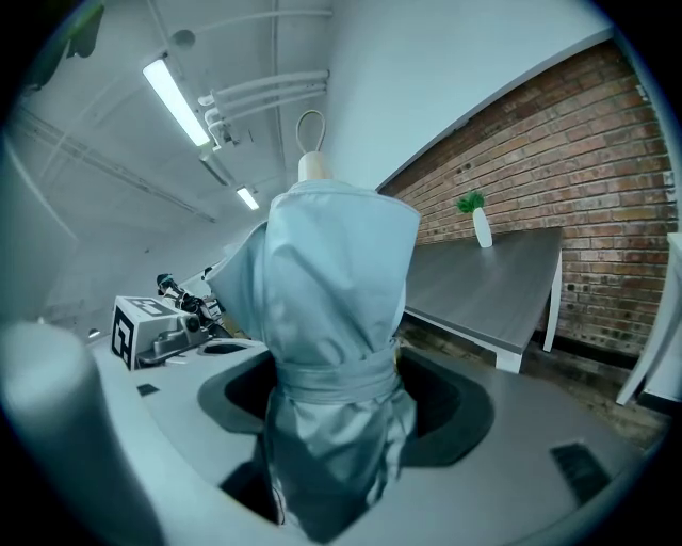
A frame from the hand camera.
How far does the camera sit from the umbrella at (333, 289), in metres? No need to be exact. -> 0.06
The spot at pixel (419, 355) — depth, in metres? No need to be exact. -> 0.07
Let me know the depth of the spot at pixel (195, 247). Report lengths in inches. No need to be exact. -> 139
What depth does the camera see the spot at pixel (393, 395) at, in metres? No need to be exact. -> 0.06
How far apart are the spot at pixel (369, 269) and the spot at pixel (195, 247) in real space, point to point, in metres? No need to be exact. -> 5.36
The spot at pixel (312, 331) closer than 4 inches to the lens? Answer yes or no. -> yes
